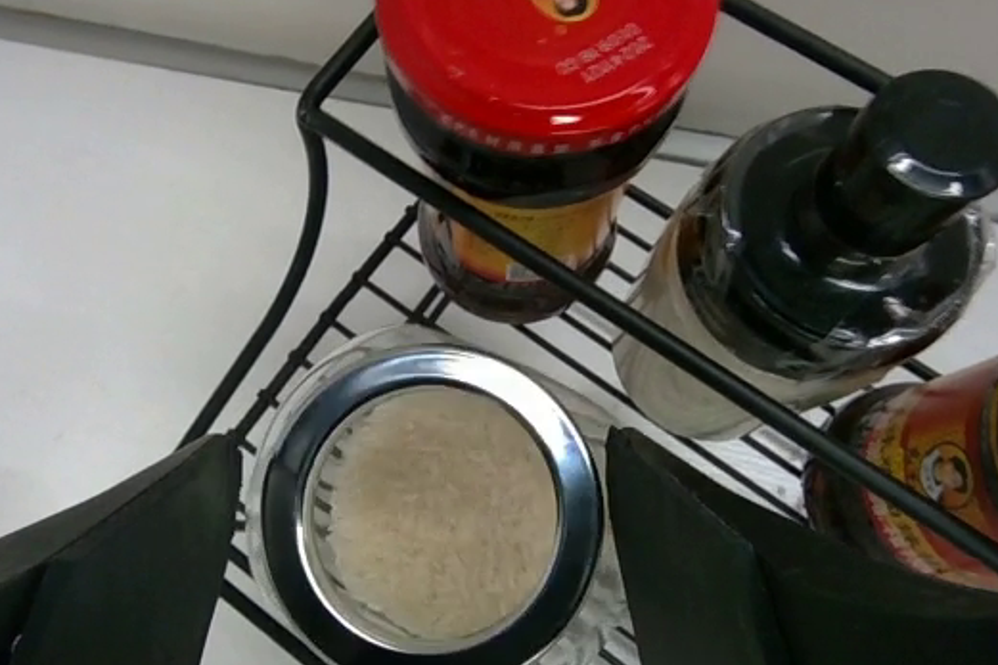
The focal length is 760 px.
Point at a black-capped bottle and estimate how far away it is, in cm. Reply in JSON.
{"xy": [830, 248], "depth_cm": 14.2}
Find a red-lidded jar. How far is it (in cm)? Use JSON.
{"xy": [548, 12], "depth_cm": 13.8}
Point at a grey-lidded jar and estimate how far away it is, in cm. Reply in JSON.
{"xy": [426, 501], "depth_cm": 15.1}
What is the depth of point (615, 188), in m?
0.169
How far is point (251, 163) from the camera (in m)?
0.442
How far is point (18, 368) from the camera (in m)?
0.418
